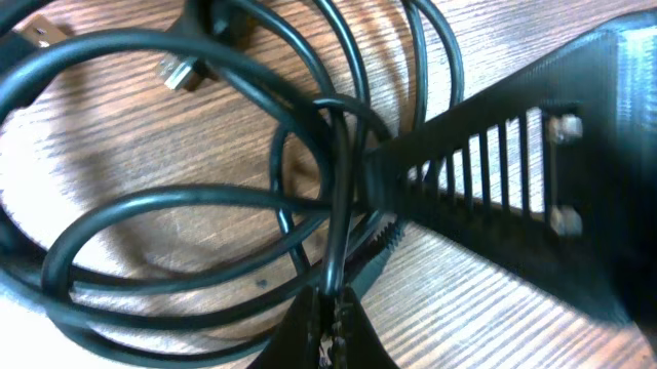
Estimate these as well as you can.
lens-to-pixel <147, 136> distance: 12 cm
viewer distance to pixel <70, 316>: 11 cm
more remote of pixel <487, 25> and pixel <141, 304>: Pixel <487, 25>
